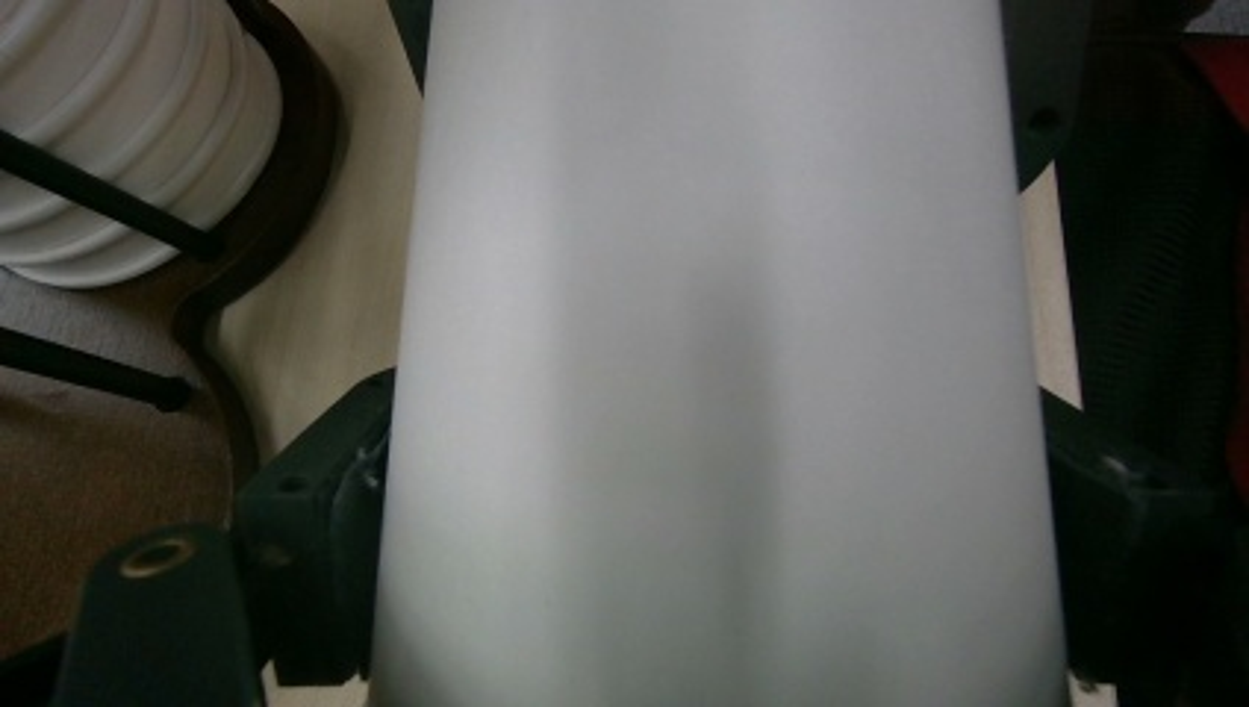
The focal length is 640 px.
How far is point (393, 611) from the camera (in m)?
0.063
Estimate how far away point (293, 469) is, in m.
0.067
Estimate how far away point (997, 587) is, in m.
0.055
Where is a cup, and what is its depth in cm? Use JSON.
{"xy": [723, 366], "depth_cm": 5.3}
